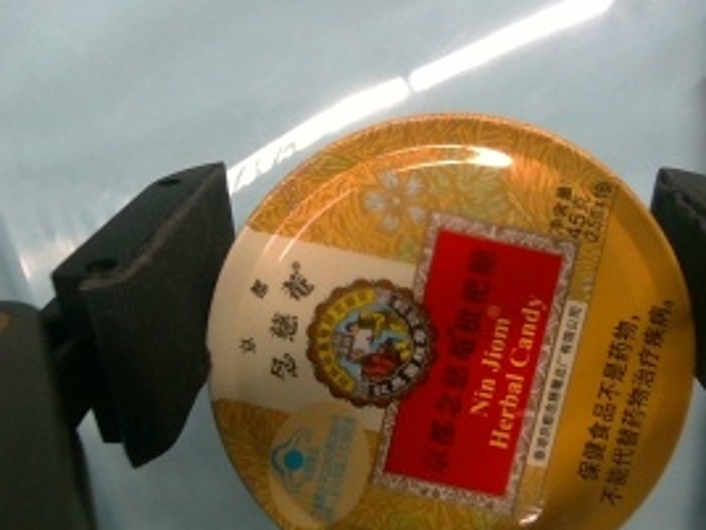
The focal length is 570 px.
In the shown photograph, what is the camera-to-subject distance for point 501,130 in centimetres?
7.0

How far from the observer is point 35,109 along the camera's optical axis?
12.5 cm

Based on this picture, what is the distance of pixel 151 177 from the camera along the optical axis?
12.4 cm

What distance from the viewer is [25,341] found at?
2.58 inches

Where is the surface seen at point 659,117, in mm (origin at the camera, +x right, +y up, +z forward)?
(68, 33, 120)

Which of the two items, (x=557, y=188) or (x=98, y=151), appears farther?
(x=98, y=151)

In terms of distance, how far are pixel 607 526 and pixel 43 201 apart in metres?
0.121

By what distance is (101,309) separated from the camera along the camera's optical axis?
0.220 ft

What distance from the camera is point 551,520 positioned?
0.074 meters

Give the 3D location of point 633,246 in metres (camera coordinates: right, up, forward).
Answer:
(0.036, 0.002, 0.070)

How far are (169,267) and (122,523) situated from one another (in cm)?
7.3

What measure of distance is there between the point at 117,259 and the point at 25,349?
1.4 centimetres

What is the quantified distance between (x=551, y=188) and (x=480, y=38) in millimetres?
65

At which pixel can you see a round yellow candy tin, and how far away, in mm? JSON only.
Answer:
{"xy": [451, 349], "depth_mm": 73}

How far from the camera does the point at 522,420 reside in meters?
0.073

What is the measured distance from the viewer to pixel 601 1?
121mm

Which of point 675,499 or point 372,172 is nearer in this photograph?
point 372,172
